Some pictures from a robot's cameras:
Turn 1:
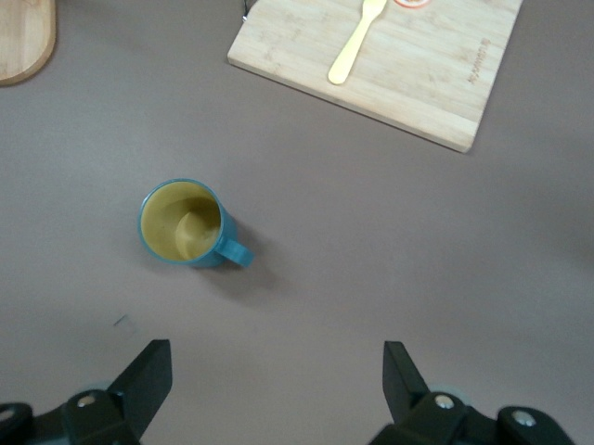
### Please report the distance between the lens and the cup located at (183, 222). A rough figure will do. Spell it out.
four hundred twenty-eight millimetres

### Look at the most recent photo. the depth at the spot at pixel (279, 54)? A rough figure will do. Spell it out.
four hundred sixty-one millimetres

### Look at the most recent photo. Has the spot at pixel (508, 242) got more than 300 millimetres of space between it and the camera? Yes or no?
yes

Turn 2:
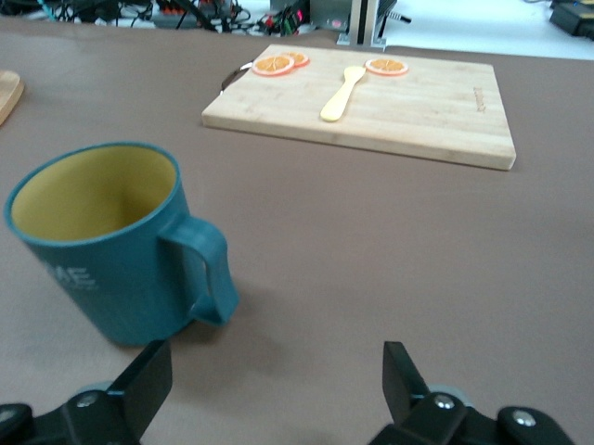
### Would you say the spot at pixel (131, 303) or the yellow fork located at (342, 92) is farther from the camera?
the yellow fork located at (342, 92)

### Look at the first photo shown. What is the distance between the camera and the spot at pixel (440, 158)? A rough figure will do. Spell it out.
four hundred fifty-two millimetres

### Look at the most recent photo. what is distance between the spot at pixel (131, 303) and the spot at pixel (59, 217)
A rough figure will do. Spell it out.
sixty-nine millimetres

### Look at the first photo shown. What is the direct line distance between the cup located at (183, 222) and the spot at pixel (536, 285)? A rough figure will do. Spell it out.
four hundred twenty-four millimetres

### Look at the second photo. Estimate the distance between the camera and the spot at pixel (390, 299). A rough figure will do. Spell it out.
two hundred forty-four millimetres

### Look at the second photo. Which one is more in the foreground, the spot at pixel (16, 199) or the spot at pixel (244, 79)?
the spot at pixel (16, 199)

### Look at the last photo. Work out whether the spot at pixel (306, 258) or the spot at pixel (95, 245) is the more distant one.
the spot at pixel (306, 258)

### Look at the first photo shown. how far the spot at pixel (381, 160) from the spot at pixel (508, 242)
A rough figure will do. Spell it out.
one hundred eighty-two millimetres

